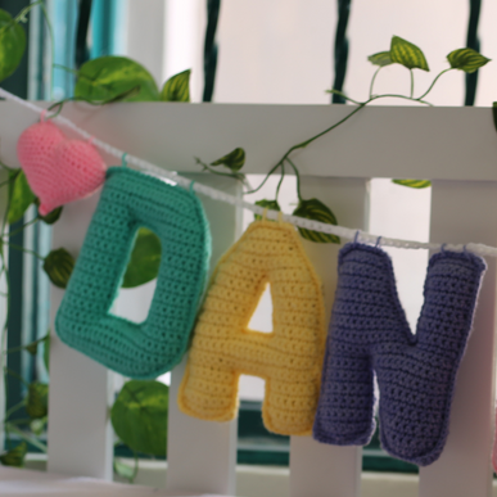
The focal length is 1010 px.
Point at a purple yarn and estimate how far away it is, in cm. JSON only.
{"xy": [396, 353], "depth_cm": 70.4}
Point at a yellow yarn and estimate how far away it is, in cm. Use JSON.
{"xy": [257, 347], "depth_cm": 74.2}
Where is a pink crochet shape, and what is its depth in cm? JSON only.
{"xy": [58, 166], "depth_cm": 77.6}
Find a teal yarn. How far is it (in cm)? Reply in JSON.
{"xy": [109, 270], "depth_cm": 77.1}
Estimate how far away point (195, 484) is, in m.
0.813
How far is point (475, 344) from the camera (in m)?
0.741
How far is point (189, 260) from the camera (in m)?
0.749
